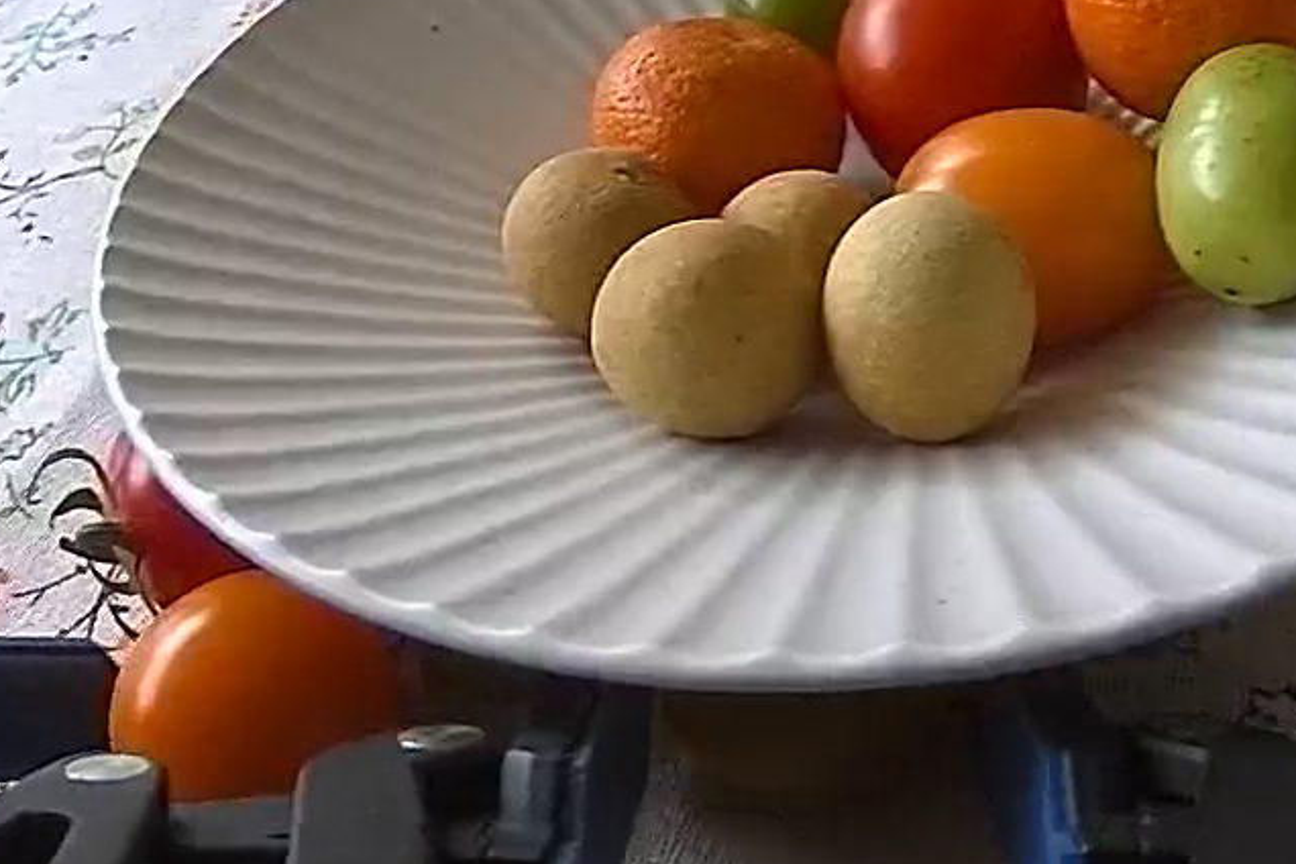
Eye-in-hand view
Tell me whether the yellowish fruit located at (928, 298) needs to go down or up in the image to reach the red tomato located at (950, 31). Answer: Up
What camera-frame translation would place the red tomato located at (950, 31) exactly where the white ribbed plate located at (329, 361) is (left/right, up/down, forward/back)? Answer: Left: 3.1 in, down: 1.8 in, back: 1.1 in
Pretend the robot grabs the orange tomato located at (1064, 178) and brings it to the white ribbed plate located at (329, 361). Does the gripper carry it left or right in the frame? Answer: Left
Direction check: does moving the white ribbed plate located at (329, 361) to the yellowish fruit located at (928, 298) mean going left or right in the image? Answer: Right
